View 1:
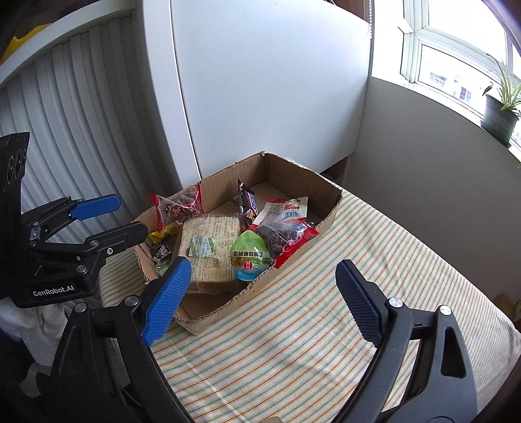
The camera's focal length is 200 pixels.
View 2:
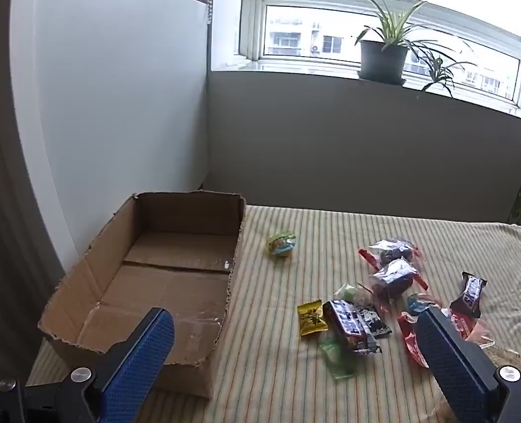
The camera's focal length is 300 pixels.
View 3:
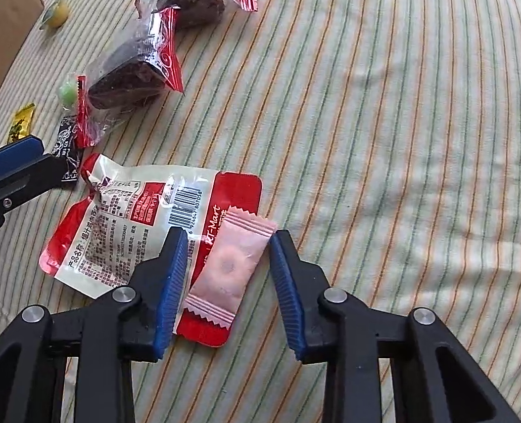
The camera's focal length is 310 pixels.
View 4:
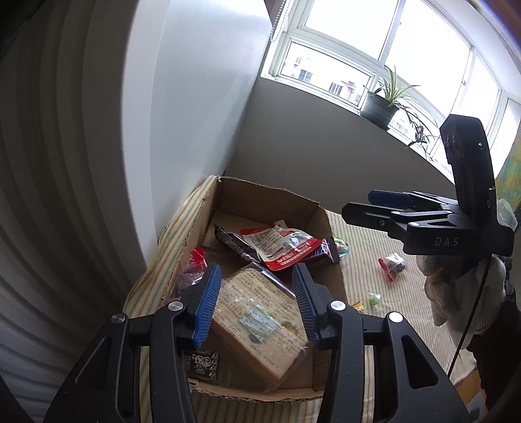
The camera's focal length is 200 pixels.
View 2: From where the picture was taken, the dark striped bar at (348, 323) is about 27 cm away.
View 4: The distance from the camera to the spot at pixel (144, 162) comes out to 13 cm.
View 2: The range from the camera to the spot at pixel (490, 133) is 74 cm.
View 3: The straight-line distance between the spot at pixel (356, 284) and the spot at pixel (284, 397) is 6 cm.
